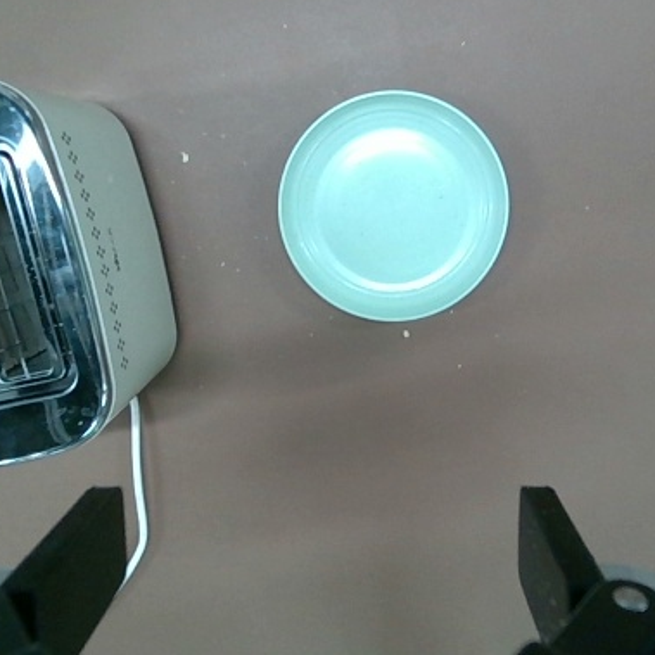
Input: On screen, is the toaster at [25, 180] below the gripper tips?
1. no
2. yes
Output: 1
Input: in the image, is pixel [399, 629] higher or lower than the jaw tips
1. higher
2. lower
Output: 2
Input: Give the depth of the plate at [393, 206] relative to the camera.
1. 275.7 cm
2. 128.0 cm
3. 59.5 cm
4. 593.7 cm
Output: 3
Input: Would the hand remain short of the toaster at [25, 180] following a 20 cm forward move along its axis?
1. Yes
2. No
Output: 1
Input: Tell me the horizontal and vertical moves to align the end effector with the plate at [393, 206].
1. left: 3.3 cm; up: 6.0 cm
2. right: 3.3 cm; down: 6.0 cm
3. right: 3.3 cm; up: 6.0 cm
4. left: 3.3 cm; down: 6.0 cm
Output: 3
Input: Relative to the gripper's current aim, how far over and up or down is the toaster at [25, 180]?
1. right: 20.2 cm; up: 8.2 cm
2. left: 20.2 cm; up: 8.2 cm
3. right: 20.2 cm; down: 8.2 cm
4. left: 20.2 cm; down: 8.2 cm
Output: 2
